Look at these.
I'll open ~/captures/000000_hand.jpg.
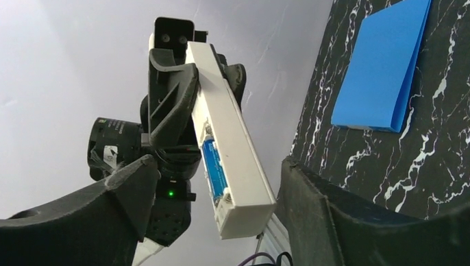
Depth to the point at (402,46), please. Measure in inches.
18.4 in
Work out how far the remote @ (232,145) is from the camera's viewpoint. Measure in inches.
6.1 in
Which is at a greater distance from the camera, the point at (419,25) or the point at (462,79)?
the point at (419,25)
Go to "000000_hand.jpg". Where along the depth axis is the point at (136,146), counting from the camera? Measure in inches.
12.3 in
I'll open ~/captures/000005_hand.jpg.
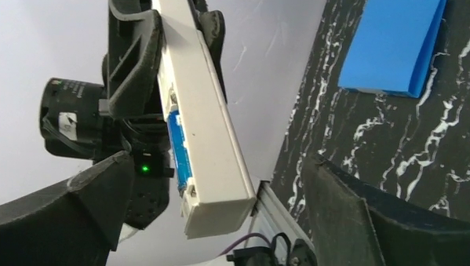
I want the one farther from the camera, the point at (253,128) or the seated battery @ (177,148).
the point at (253,128)
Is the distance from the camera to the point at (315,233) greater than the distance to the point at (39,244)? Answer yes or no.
yes
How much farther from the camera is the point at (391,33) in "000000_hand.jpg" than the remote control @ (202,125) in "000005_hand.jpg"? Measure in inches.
14.5 in
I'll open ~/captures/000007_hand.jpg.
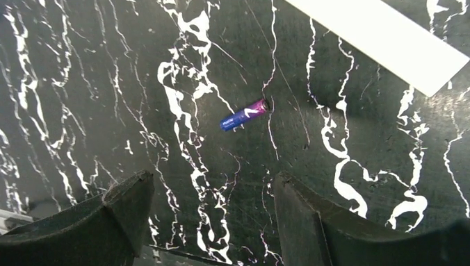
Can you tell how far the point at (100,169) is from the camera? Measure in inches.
13.6 in
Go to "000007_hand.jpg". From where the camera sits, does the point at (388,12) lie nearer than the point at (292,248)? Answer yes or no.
no
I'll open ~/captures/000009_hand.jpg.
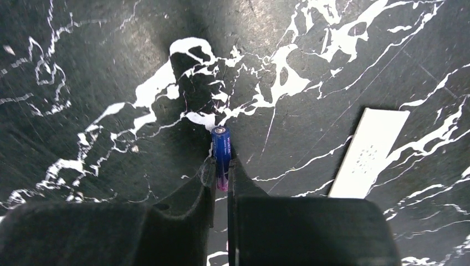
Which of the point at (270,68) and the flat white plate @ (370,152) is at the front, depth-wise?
the point at (270,68)
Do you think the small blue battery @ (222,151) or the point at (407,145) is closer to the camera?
the small blue battery @ (222,151)
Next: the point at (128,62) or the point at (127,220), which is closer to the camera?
the point at (127,220)
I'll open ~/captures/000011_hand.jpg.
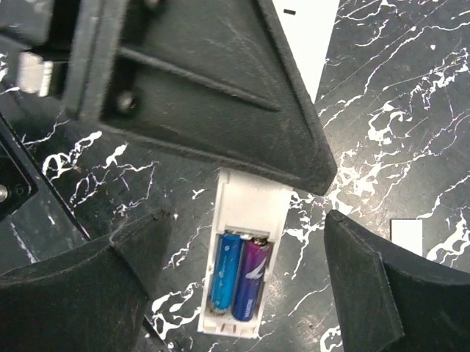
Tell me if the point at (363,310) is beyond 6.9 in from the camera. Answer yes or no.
no
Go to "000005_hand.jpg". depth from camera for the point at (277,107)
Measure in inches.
30.4 in
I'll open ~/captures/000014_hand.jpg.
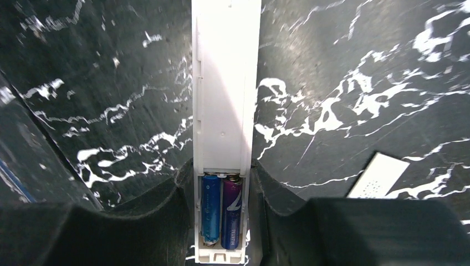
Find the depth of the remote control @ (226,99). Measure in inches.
4.5 in
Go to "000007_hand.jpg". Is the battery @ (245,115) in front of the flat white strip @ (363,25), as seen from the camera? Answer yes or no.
no
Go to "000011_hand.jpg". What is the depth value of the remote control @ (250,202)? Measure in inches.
4.9 in
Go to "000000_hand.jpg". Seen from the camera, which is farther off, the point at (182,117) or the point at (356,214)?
the point at (182,117)
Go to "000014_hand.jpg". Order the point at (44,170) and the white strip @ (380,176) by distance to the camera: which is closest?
the white strip @ (380,176)
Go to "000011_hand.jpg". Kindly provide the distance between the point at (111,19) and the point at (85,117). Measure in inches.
1.0 in
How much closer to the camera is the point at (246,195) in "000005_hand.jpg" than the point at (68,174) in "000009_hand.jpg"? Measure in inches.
1.1 in
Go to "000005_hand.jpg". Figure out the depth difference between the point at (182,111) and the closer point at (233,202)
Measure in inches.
0.8 in
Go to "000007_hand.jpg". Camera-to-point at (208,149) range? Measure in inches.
10.8 in
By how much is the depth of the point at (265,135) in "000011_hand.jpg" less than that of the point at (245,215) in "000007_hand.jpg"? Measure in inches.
7.2 in
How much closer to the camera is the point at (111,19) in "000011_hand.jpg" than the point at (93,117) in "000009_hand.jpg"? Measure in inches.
2.0 in
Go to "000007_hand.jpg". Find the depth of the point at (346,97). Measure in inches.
8.4 in
